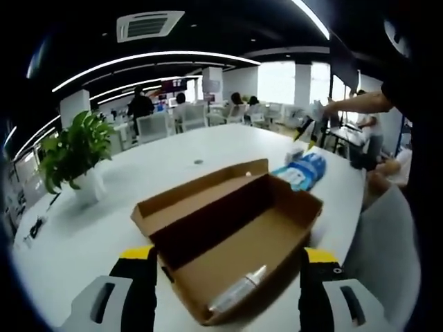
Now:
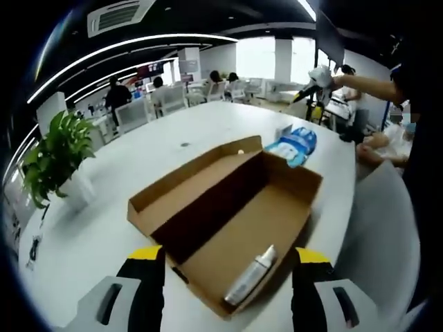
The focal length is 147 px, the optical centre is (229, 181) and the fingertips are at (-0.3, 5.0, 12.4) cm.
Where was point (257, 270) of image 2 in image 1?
[246, 286]
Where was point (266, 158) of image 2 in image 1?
[271, 181]
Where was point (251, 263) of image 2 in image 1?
[241, 279]
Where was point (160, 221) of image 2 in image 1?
[161, 225]
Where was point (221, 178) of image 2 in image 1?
[223, 195]
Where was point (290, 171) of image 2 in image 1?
[292, 195]
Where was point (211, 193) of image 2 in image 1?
[213, 207]
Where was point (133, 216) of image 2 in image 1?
[137, 218]
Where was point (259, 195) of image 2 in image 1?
[261, 216]
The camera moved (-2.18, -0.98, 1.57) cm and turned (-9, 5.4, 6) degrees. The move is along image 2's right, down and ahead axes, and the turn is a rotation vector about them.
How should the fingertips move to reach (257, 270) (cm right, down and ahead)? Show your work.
Same point in image 1: (246, 286)
Lens distortion: too large to triangulate
Depth by eye ≈ 19.1 cm
Right of the camera ≈ 4.2 cm
Down from the camera ≈ 13.4 cm
From the fingertips = (right, down, depth) − fingertips = (4.2, 13.4, 19.1) − (-0.3, 5.0, 12.4) = (4.5, 8.4, 6.7) cm
Would the fingertips close on that exact spot? no
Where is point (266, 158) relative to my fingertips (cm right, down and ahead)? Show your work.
Same point in image 1: (271, 181)
Lens distortion: too large to triangulate
Depth by eye ≈ 33.1 cm
Right of the camera ≈ 8.6 cm
Down from the camera ≈ -5.4 cm
From the fingertips = (right, down, depth) − fingertips = (8.6, -5.4, 33.1) − (-0.3, 5.0, 12.4) = (8.9, -10.4, 20.7) cm
Would the fingertips close on that exact spot? no
